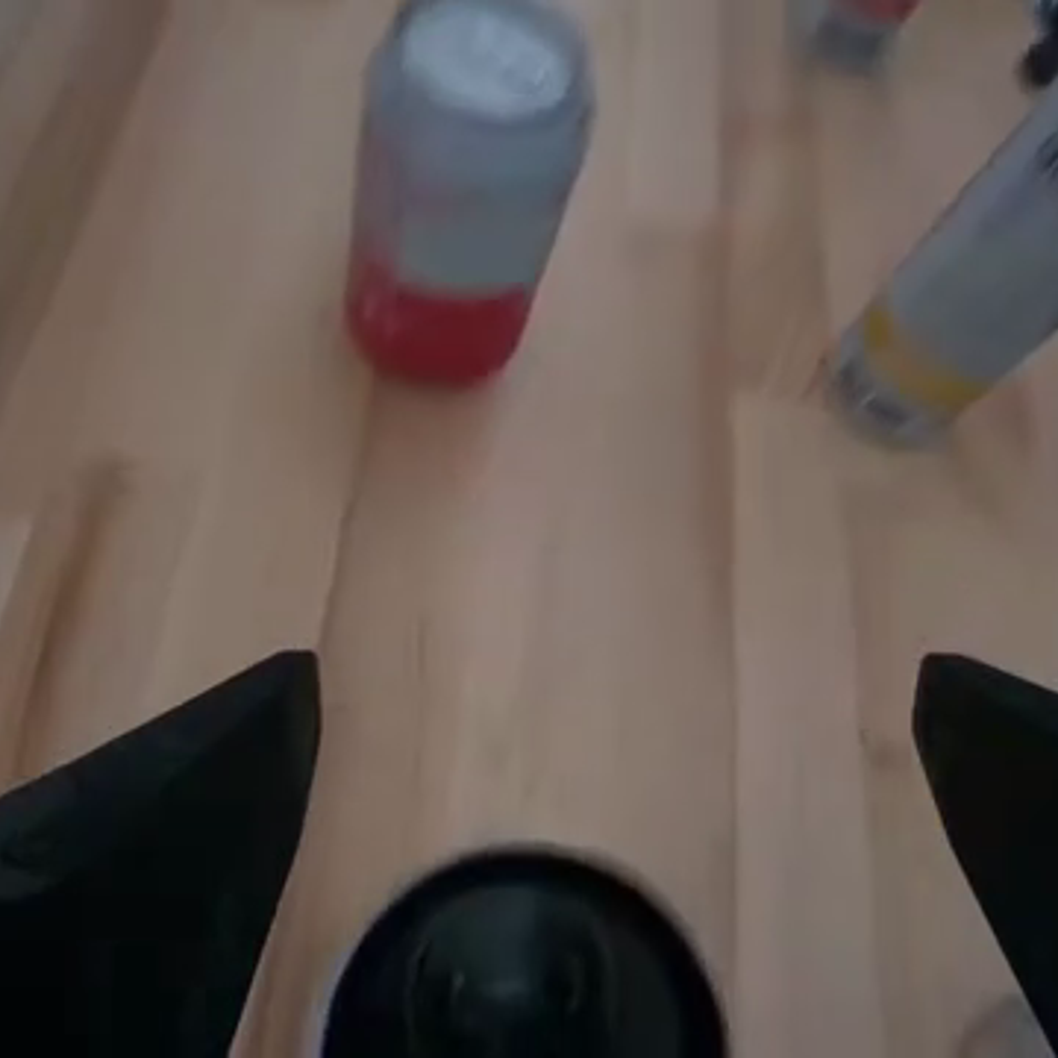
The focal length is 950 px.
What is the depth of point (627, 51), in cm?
45.4
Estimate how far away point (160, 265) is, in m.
0.34
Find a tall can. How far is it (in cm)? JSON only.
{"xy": [480, 77], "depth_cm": 24.5}
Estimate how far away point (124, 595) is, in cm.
29.1
